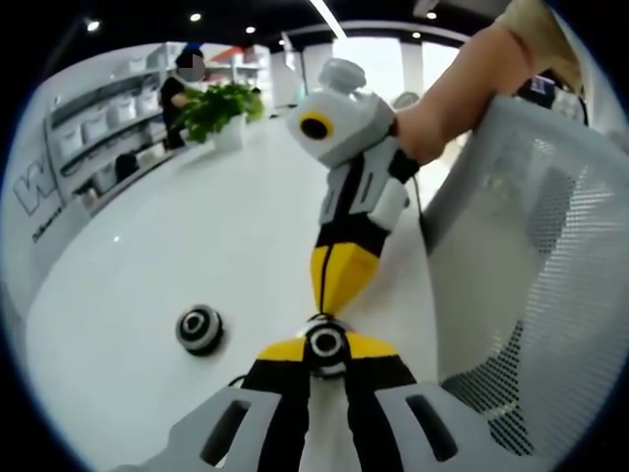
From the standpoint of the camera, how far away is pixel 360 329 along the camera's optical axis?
0.144 m

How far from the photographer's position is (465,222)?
1555 millimetres

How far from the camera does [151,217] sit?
0.342 m

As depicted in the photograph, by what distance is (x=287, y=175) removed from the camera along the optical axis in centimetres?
39.0

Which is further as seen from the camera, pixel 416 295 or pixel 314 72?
pixel 314 72

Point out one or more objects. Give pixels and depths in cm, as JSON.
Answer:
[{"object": "metal wheel", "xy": [326, 344], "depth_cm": 12.0}]

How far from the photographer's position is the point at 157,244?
0.851ft

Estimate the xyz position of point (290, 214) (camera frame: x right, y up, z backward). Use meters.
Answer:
(-0.042, 0.037, -0.273)

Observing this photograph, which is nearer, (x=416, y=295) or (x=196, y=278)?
(x=416, y=295)

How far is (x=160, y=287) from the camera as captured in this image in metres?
0.188

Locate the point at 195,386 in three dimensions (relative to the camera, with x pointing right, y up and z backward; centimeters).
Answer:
(-9.6, -10.9, -10.9)

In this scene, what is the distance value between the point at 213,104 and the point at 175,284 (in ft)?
2.163

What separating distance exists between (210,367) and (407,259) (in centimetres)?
19.9

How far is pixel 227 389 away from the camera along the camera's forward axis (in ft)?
0.194

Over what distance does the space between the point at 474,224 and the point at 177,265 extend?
6.648 ft

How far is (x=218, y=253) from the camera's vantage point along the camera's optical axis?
8.93 inches

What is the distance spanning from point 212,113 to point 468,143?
74.5 cm

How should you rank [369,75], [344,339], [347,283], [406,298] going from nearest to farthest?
[344,339] → [347,283] → [406,298] → [369,75]
